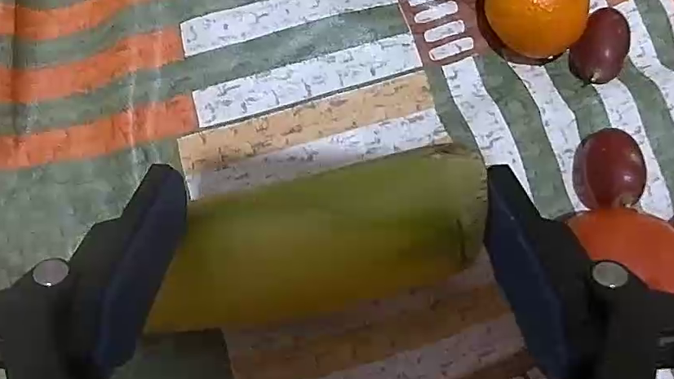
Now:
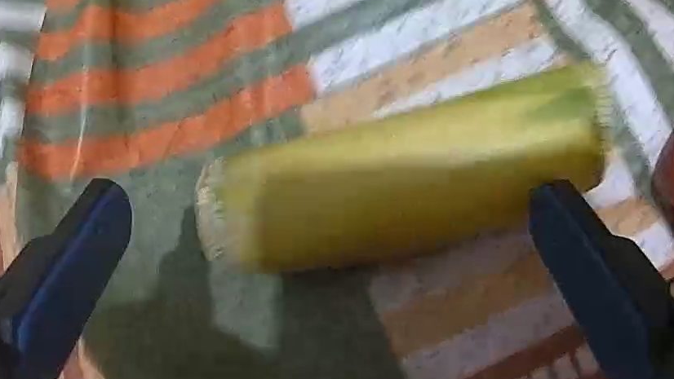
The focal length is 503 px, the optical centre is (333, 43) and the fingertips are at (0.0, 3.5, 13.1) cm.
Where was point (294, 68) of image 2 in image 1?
[178, 99]
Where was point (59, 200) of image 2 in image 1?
out of view
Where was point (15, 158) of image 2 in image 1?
out of view
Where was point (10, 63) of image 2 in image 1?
out of view
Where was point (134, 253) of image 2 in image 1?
[14, 255]
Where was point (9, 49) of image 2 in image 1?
out of view
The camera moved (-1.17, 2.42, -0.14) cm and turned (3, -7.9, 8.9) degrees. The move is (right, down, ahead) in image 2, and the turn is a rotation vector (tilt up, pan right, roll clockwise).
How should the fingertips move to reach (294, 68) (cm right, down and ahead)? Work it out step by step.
Same point in image 1: (178, 99)
Lens distortion: small
With the camera's turn undone = (178, 99) rotated by (-3, 7.9, -8.9) degrees = (262, 141)
Shift in y = 141 - 68 = 73 px
Pixels from centre = 141 - 43 = 98 px
Depth = (focal length * move down - pixels from centre * move ahead) / shift = (503 * 2.42 - 98 * (-0.14)) / 73 = (1217.26 - (-13.72)) / 73 = 1230.98 / 73 = 16.9 cm
Right of the camera = (x - centre x) * depth / focal length = (294 - 333) * 16.9 / 503 = -1.3 cm
Down from the camera = (y - centre y) * depth / focal length = (68 - 43) * 16.9 / 503 = 0.8 cm
From the fingertips = (right, down, depth) - fingertips = (-1.3, 0.8, 16.9) - (0.0, 3.5, 13.1) = (-1.3, -2.7, 3.8) cm
Between the fingers? no
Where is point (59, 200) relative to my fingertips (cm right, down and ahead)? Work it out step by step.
Same point in image 1: out of view, so can't triangulate
Estimated depth: about 14.5 cm
Right of the camera: about -9.2 cm
Down from the camera: about 5.3 cm
From the fingertips = (right, down, depth) - fingertips = (-9.2, 5.3, 14.5) - (0.0, 3.5, 13.1) = (-9.2, 1.8, 1.4) cm
Between the fingers? no
